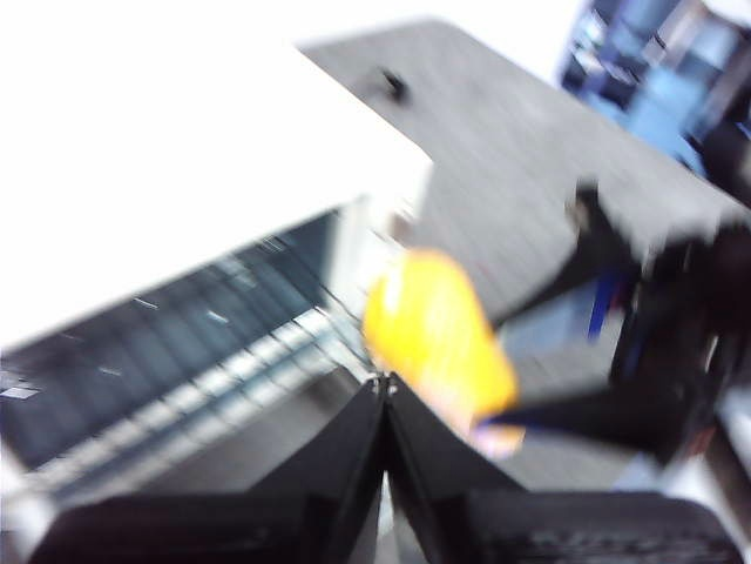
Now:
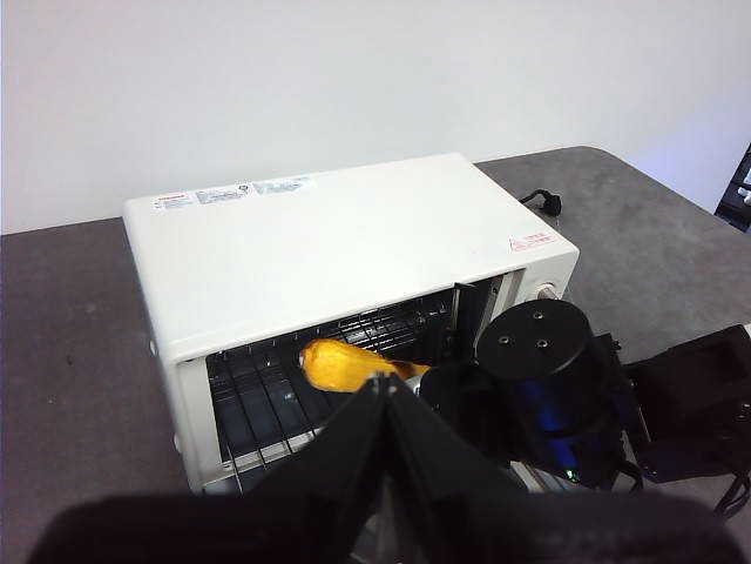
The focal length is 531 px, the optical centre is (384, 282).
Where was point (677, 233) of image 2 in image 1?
[526, 112]
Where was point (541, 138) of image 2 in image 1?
[382, 10]
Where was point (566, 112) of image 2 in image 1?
out of view
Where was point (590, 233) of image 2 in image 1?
[442, 120]
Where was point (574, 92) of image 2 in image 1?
out of view
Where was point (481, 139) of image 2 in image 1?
[314, 14]
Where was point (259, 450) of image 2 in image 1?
[73, 455]
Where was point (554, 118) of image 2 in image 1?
out of view
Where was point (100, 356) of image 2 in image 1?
out of view
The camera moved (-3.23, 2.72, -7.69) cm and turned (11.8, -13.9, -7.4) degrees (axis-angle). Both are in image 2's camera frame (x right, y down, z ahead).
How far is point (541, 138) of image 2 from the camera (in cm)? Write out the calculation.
Match in image 1: (382, 10)
Lens distortion: small
Without the rotation = (382, 10) rotated by (-11.8, 13.9, 7.4) degrees = (536, 140)
Parallax in x = 536 - 541 = -5 px, too small to triangulate
Estimated depth ≈ 106.2 cm
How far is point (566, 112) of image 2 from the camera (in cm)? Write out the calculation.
Match in image 1: out of view, so can't triangulate
Estimated depth ≈ 104.6 cm
